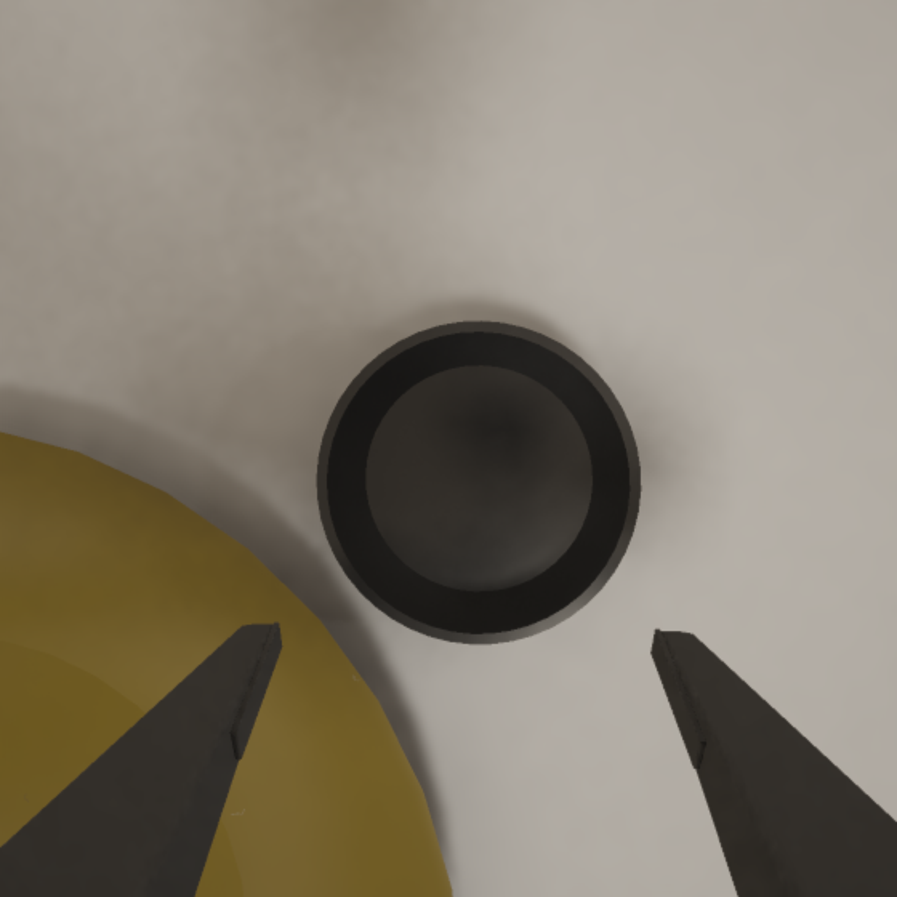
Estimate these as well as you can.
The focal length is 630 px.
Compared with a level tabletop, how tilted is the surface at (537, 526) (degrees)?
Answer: 0
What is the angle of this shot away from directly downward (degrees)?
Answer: 5
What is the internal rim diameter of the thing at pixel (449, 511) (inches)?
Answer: 3
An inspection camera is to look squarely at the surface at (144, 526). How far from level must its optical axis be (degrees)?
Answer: 78
